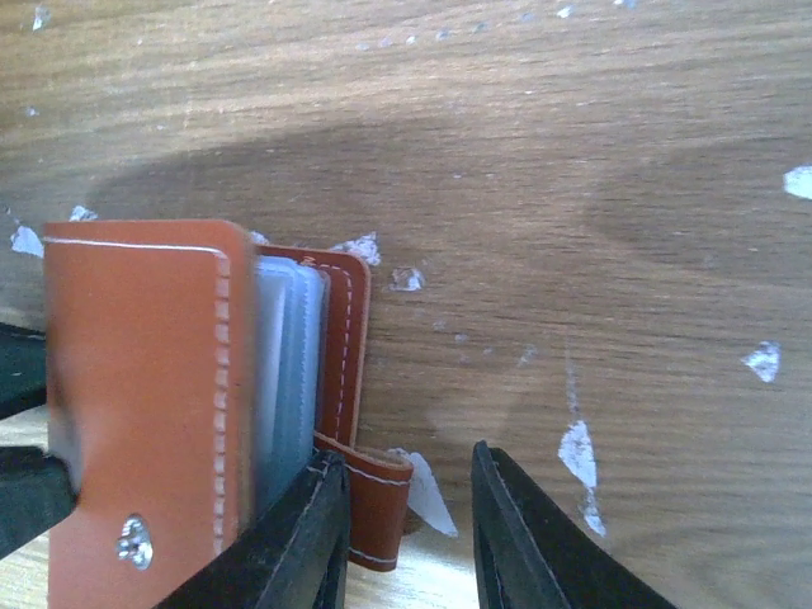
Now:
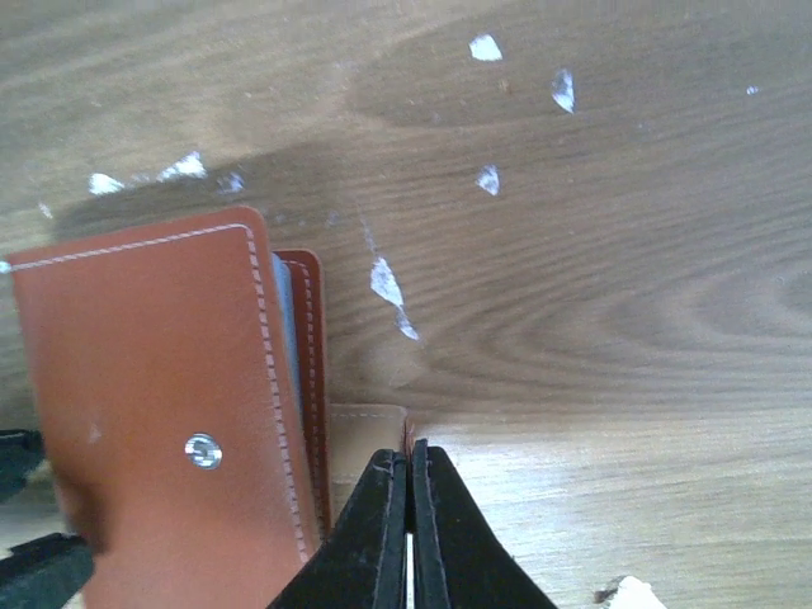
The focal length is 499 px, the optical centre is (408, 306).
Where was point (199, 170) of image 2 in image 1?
[373, 255]
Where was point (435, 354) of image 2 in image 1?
[623, 562]
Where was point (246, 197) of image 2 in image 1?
[422, 302]
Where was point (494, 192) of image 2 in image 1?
[767, 378]
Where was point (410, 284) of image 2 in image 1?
[612, 465]
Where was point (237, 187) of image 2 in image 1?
[415, 286]
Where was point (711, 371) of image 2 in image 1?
out of view
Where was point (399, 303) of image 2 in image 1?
[590, 484]
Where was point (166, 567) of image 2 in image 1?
out of view
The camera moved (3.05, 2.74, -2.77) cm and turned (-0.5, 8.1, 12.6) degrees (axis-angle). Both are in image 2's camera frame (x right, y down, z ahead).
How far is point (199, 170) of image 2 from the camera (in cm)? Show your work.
Match in image 1: (373, 255)
Lens distortion: small
With the camera's turn undone = (373, 255) rotated by (0.5, -8.1, -12.6) degrees = (290, 266)
Shift in y = 266 - 170 = 96 px
Pixels from centre = 266 - 306 = -40 px
Depth = (focal length × move down - pixels from centre × move ahead) / shift = (499 × 2.74 - (-40) × (-2.77)) / 96 = (1367.26 - 110.8) / 96 = 1256.46 / 96 = 13.1 cm
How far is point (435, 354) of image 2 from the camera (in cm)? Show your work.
Match in image 1: (623, 562)
Lens distortion: small
With the camera's turn undone = (623, 562) rotated by (0.5, -8.1, -12.6) degrees = (590, 500)
Shift in x = 590 - 435 = 155 px
Pixels from centre = 590 - 408 = 182 px
Depth = (focal length × move right - pixels from centre × move ahead) / shift = (499 × 3.05 - 182 × (-2.77)) / 155 = (1521.95 - (-504.14)) / 155 = 2026.09 / 155 = 13.1 cm
